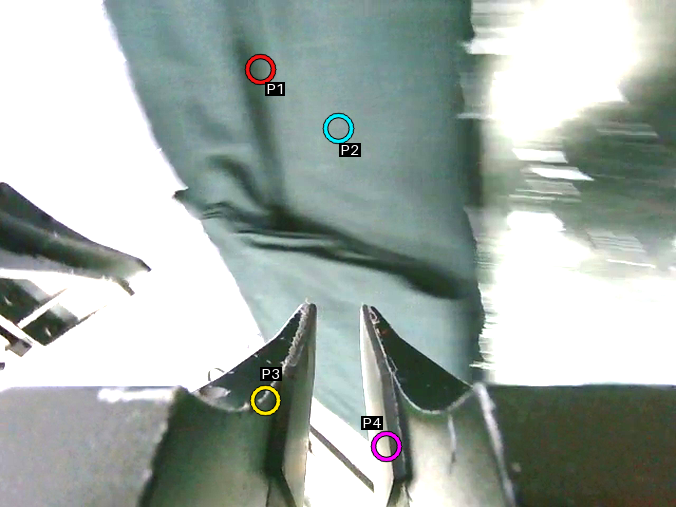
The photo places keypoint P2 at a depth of 17.0 cm.
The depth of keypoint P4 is 9.2 cm.
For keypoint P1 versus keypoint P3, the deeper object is keypoint P1.
